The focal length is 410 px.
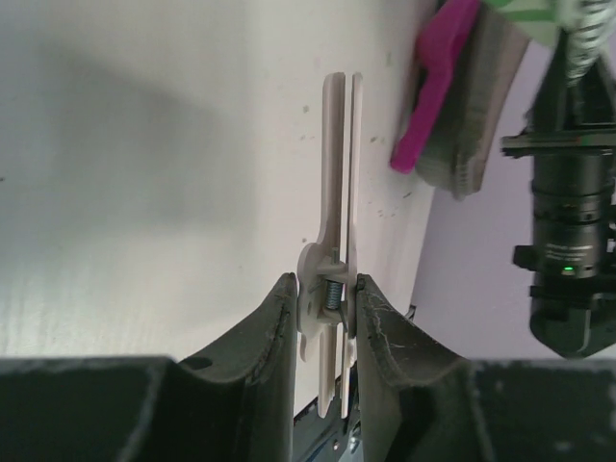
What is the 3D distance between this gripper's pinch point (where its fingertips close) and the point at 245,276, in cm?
8.7

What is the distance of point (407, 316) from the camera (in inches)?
32.19

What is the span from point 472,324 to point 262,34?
75.7 centimetres

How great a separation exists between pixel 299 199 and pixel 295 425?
7.79 inches

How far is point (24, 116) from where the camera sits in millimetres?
111

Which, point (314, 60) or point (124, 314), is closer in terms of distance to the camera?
point (124, 314)

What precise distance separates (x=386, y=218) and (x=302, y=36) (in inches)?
11.32

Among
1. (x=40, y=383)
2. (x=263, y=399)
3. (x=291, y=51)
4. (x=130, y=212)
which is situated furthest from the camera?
(x=291, y=51)

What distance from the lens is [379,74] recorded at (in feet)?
1.167

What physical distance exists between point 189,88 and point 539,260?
0.979ft

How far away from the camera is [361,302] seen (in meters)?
0.117

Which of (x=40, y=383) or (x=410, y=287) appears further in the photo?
(x=410, y=287)

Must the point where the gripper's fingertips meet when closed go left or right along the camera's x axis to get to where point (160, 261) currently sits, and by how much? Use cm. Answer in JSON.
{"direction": "left", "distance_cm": 6.5}

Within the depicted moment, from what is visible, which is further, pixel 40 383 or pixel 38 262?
pixel 38 262

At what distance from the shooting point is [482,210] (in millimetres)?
793

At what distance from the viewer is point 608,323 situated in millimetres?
315

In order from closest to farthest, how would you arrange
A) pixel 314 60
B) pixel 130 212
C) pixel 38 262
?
1. pixel 38 262
2. pixel 130 212
3. pixel 314 60

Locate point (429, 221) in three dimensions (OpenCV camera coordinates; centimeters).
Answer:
(25.0, -1.9, 83.3)

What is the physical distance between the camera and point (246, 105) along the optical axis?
194mm

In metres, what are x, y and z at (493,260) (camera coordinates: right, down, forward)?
(0.363, 0.057, 0.787)

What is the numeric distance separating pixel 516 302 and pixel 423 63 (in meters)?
0.536

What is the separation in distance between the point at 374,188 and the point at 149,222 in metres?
0.287

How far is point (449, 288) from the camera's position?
2.694ft

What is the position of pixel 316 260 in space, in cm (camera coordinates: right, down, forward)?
(0.3, 1.0, 14.0)

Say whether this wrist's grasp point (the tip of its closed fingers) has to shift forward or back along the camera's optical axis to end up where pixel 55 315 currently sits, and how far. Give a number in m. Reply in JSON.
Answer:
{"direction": "back", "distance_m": 0.019}

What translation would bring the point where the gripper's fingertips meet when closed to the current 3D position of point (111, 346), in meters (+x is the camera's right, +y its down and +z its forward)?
(-0.078, 0.023, 0.003)

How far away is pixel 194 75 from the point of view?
0.161 meters
